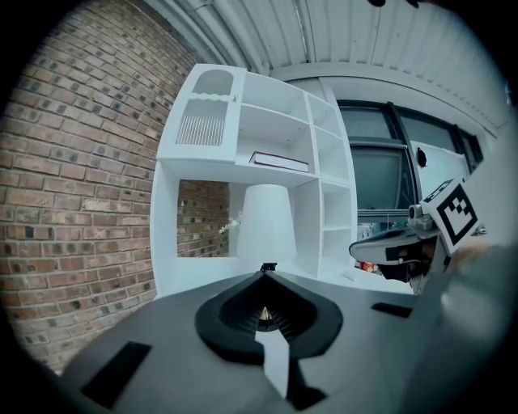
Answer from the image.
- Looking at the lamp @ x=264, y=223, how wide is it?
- ~12 centimeters
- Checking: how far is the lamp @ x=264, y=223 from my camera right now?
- ~25 centimeters
